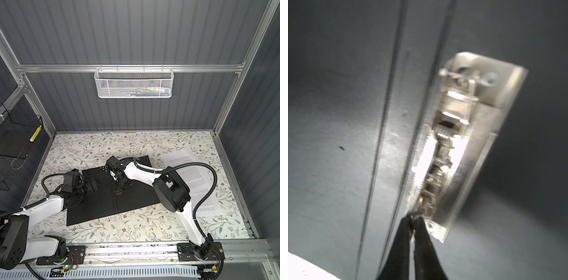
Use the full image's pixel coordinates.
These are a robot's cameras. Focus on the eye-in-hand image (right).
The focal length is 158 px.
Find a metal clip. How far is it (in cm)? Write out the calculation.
Pixel: (463, 136)
Endpoints: (416, 211), (490, 58)
Span in pixels = sqrt((490 - 416)^2 + (211 - 58)^2) = 170 px
Real span: about 8.4 cm
Distance = focal length * real span / span in pixels = 158 * 8.4 / 170 = 7.8 cm
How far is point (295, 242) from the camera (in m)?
0.16
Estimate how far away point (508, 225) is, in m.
0.09
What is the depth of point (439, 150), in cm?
8.3
